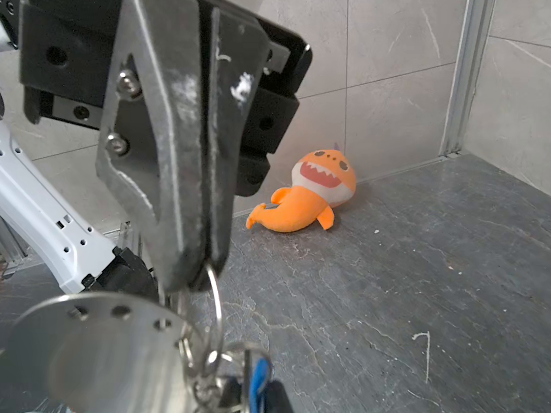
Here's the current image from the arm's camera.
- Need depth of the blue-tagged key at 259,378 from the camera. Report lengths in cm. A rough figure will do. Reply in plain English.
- 8 cm from the camera.
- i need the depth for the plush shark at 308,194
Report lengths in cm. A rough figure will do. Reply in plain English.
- Around 64 cm.
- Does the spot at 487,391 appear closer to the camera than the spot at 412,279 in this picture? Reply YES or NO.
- YES
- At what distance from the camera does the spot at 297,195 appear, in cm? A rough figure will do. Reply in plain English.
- About 65 cm.
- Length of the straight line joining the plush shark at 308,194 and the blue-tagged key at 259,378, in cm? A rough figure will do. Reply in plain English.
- About 56 cm.
